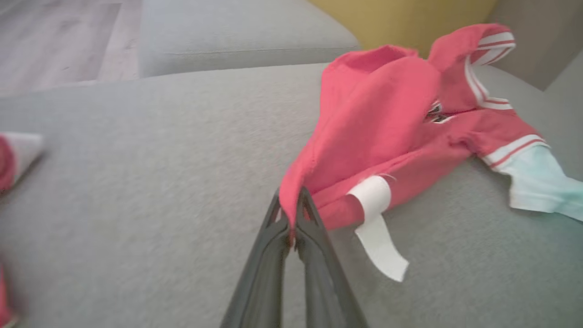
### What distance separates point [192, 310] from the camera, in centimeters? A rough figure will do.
Close to 13 cm.

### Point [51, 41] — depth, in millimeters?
I'd say 1116 mm.

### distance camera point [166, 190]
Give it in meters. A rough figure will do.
About 0.18 m.

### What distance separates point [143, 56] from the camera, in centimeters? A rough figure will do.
Close to 45 cm.

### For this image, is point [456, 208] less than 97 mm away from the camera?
No.

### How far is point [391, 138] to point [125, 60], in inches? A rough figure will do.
~54 in

